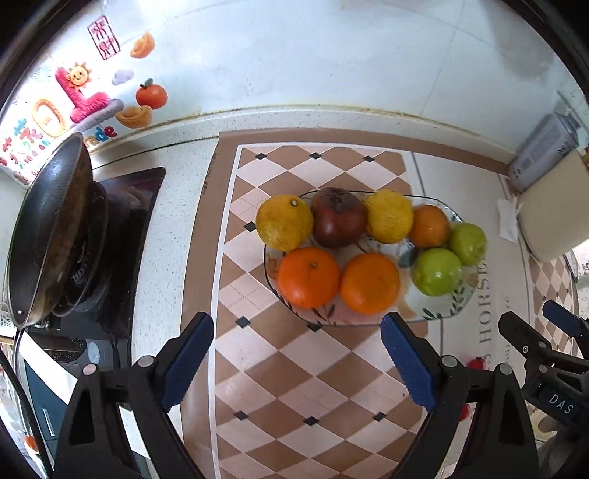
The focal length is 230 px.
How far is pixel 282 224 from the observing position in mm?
204

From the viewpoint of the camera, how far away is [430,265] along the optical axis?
209 mm

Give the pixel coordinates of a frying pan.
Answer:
[48,228]

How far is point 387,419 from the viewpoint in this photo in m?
0.202

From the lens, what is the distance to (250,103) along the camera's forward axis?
298mm

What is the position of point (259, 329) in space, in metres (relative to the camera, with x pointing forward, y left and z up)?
(0.246, 0.042, -0.091)

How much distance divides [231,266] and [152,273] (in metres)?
0.122

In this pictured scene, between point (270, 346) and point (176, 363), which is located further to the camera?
point (270, 346)

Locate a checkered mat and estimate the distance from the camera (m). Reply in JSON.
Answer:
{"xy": [295, 369], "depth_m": 0.231}

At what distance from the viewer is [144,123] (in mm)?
299

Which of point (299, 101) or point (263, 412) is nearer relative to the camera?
point (263, 412)

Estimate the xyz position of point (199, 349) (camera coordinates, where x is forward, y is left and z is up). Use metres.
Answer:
(0.094, 0.046, -0.048)

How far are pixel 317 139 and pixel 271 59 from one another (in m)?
0.150

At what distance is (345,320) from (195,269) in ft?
0.637

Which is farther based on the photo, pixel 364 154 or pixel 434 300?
pixel 364 154

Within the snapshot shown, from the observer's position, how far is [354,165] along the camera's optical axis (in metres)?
0.313

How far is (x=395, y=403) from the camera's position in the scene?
0.686 feet

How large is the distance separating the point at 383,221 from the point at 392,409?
226 millimetres

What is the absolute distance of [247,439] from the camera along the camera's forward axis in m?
0.200
